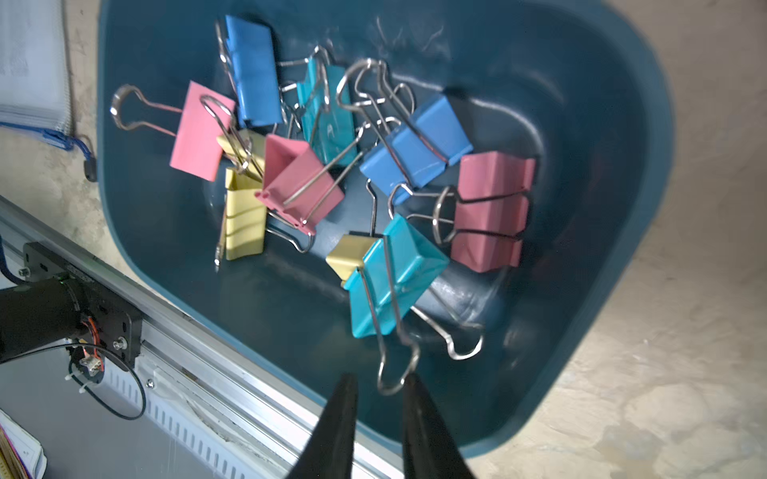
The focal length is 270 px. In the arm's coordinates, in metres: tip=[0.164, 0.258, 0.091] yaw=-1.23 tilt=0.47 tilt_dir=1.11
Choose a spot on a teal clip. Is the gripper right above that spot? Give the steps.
Teal clip: at (398, 276)
Where the gripper would land: (422, 308)
Error right in the picture ≈ -0.005 m
Error up in the picture ≈ 0.029 m
Picture right, in the arm's axes = (cos(yaw), sin(yaw)) = (cos(-1.23), sin(-1.23)) = (0.334, -0.942)
Picture up, in the arm's axes = (-sin(yaw), cos(yaw)) = (0.942, 0.334)
Move = error right × picture right + error up × picture up = -0.005 × (0.334, -0.942) + 0.029 × (0.942, 0.334) = (0.026, 0.014) m
Goal = tip + move = (0.164, 0.258) + (0.026, 0.014) = (0.190, 0.272) m
Distance to move = √(0.026² + 0.014²) = 0.030 m
Lined up (within 0.02 m)? 0.030 ≥ 0.02, so no
